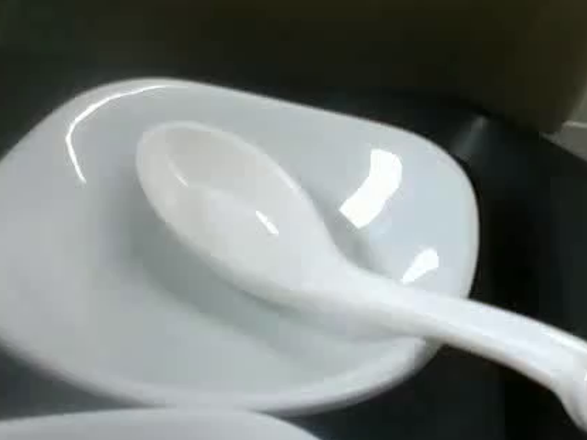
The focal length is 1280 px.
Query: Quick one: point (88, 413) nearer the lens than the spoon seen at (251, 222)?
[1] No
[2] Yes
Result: [2] Yes
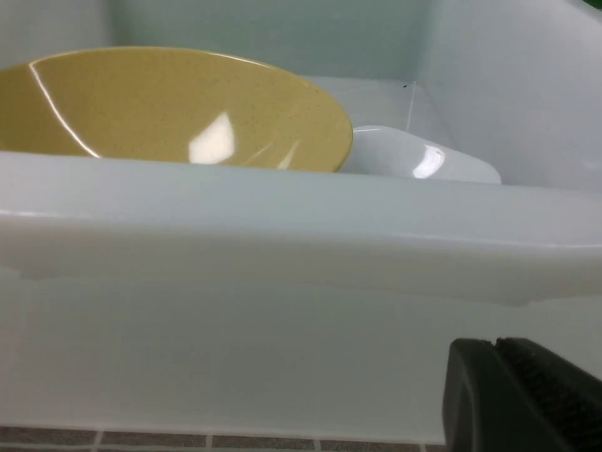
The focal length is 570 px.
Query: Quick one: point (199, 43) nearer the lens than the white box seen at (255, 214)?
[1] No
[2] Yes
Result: [1] No
